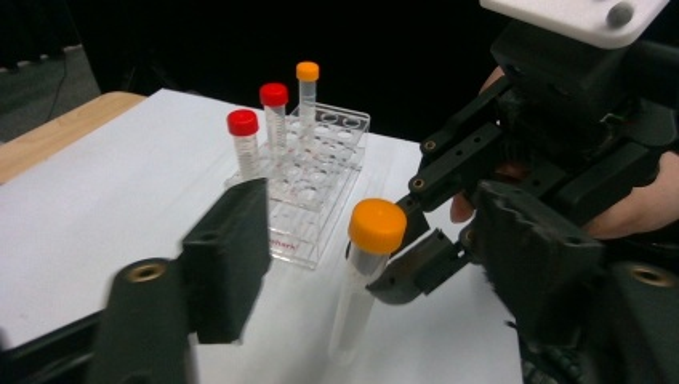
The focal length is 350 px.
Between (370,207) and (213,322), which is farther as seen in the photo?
(370,207)

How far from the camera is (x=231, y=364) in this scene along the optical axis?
23.6 centimetres

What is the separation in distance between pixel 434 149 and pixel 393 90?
808 millimetres

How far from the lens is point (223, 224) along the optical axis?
8.0 centimetres

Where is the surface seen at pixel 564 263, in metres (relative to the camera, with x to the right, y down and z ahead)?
(0.042, 0.013, 0.064)

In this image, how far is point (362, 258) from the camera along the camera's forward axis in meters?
0.136

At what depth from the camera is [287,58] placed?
3.399 ft

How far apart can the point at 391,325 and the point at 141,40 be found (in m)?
1.409

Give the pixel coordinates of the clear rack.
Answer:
(316,181)

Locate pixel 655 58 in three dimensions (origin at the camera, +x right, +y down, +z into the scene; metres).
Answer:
(0.104, -0.044, 0.113)

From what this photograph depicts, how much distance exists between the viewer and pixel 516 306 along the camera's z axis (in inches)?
2.98

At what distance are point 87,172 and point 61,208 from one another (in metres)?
0.058

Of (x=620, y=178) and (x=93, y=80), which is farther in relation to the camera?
(x=93, y=80)

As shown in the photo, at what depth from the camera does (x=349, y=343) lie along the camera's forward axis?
180mm

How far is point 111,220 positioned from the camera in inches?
12.75

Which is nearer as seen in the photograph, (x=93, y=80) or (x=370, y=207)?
(x=370, y=207)

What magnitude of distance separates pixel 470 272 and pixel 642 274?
0.876ft

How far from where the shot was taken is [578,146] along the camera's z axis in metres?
0.137
